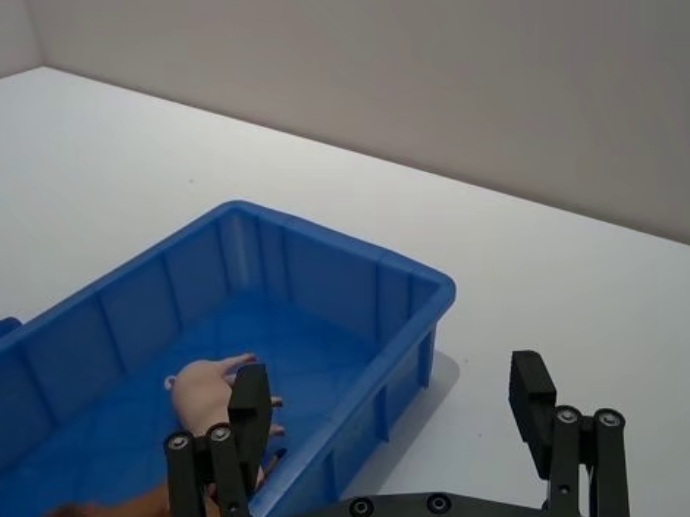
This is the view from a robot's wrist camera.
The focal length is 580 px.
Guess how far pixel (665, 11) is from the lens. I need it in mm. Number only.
403
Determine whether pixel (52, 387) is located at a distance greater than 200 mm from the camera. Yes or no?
yes
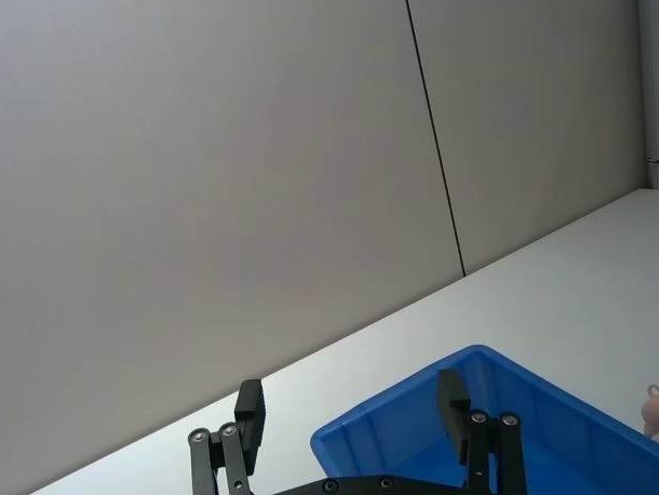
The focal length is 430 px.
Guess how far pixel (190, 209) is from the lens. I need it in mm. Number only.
503
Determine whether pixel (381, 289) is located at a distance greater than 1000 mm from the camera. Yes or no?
no
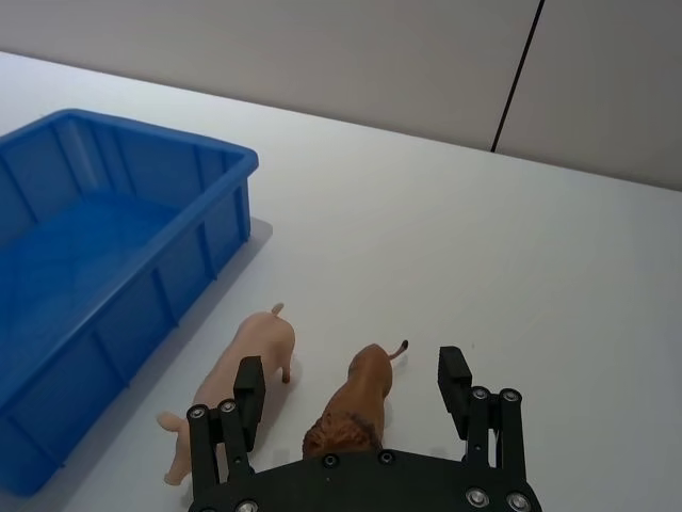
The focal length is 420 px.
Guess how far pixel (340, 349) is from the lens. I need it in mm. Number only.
269
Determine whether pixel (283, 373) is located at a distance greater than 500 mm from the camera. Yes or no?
no
